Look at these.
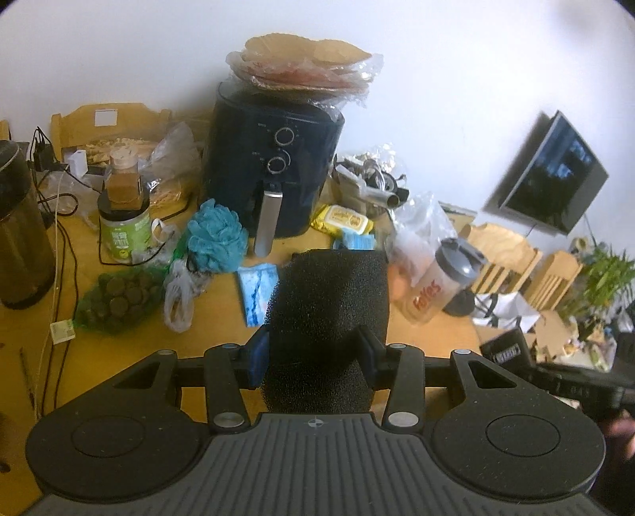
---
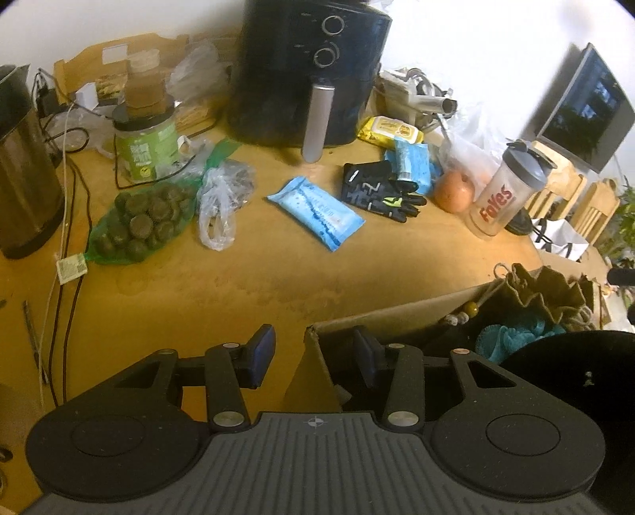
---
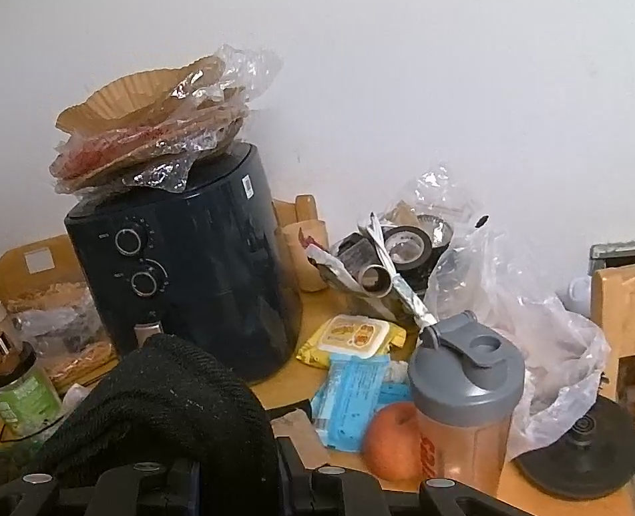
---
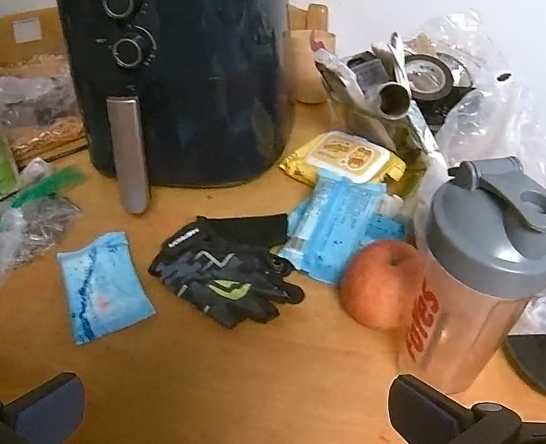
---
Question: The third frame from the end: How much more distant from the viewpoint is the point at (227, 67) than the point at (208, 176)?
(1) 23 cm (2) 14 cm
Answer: (2)

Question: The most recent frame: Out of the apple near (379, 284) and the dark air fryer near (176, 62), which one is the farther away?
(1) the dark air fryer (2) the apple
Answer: (1)

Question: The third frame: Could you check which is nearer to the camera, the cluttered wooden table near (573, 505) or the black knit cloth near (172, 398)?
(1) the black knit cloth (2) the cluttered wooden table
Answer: (1)

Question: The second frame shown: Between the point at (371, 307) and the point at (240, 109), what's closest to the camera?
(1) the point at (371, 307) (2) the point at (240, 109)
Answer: (1)

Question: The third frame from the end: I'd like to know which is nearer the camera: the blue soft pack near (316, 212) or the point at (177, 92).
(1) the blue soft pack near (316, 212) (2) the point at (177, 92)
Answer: (1)

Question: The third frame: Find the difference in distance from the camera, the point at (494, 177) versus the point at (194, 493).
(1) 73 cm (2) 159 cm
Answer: (1)

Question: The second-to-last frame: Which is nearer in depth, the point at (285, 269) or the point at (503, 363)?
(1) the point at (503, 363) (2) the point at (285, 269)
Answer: (1)

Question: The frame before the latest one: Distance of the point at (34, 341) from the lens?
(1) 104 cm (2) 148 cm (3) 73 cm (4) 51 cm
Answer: (3)

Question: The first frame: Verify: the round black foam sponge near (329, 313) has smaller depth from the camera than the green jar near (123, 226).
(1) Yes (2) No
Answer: (1)

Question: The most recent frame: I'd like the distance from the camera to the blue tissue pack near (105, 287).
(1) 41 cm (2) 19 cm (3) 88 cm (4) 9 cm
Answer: (1)

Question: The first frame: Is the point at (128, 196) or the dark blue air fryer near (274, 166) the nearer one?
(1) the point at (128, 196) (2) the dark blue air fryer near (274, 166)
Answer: (1)

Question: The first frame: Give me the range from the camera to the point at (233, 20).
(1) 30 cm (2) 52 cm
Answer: (2)

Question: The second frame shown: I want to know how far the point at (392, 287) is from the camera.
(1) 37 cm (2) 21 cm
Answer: (1)

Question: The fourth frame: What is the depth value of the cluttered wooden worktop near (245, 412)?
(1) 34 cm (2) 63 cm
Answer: (1)

